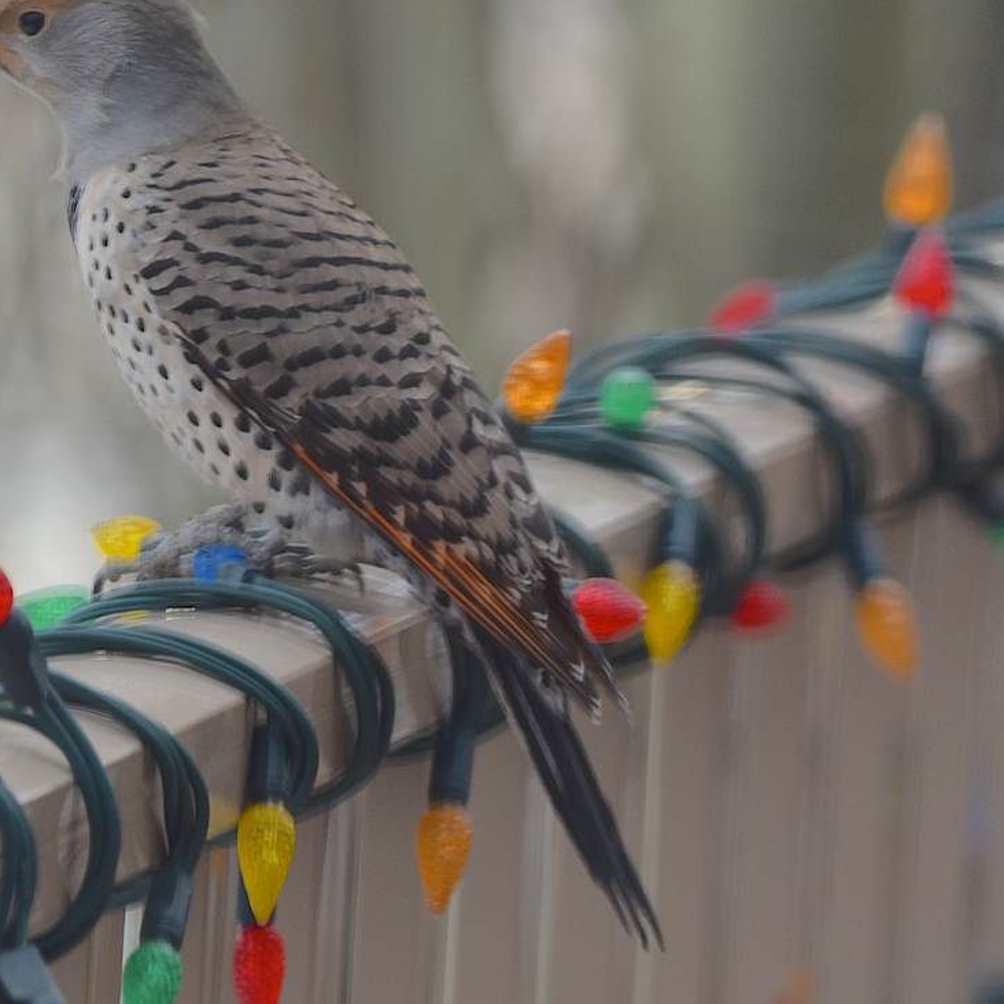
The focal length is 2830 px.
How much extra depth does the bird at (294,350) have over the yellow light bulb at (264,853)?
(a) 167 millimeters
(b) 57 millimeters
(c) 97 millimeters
(a)
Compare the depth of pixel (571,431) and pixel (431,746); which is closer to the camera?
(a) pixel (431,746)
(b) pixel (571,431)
(a)
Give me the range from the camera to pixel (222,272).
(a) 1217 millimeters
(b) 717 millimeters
(b)
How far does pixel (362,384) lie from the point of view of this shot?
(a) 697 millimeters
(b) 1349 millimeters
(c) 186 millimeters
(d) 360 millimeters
(a)
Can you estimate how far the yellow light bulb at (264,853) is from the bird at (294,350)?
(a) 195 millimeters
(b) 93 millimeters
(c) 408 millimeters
(a)
